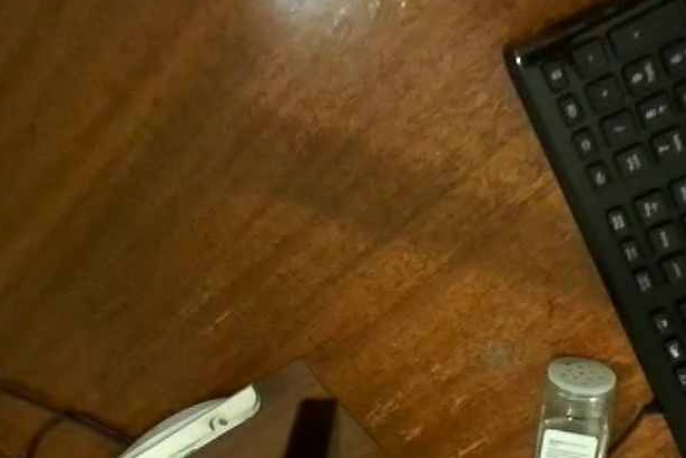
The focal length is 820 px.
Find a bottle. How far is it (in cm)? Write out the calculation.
Location: (575, 424)
Edges: (536, 439), (605, 450)
Size in pixels = sqrt((605 - 536)^2 + (450 - 439)^2) = 70 px
Actual size ≈ 4.0 cm
Depth = focal length * actual size / size in pixels = 820 * 4.0 / 70 = 46.9 cm
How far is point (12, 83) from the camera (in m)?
0.469
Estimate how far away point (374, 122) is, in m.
0.449
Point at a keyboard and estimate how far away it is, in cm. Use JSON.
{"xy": [678, 95], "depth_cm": 39.9}
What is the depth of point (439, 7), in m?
0.416
